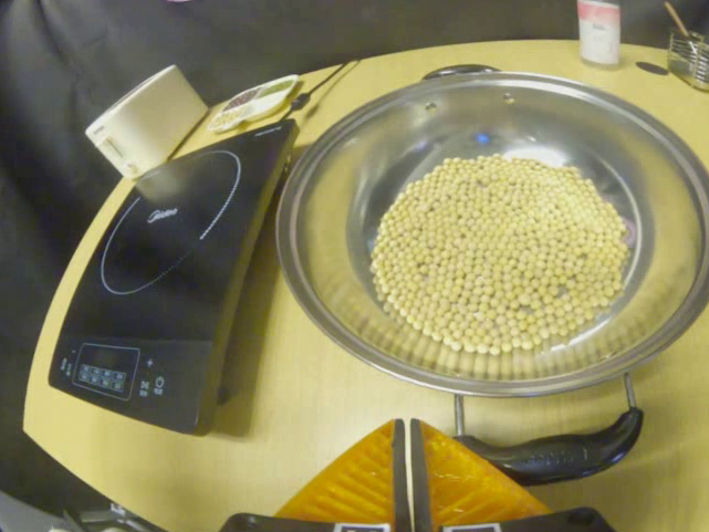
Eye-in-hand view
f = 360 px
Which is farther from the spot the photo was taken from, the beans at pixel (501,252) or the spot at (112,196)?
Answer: The spot at (112,196)
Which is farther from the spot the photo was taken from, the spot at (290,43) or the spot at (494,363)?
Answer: The spot at (290,43)
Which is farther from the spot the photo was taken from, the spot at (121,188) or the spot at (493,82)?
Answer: The spot at (121,188)
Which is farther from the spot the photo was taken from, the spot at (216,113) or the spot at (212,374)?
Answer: The spot at (216,113)
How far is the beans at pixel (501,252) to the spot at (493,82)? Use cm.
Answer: Approximately 17.3 cm
